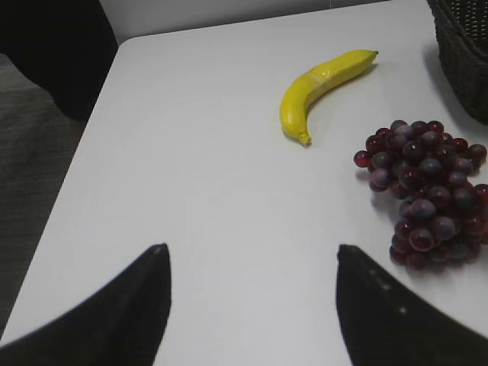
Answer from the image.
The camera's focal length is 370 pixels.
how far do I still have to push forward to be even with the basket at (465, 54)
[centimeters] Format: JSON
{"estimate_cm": 28.6}
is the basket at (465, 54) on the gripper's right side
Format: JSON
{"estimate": true}
